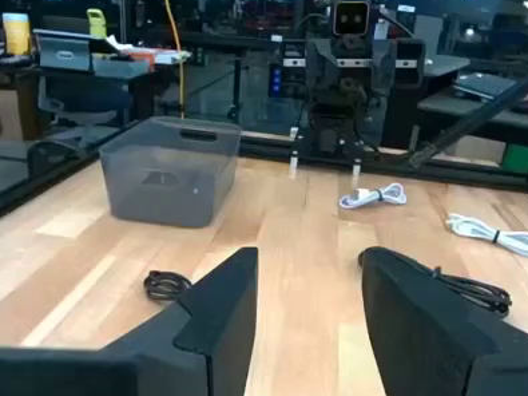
What distance lies between the grey translucent bin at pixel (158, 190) and the tips of the gripper?
I estimate 16.4 inches.

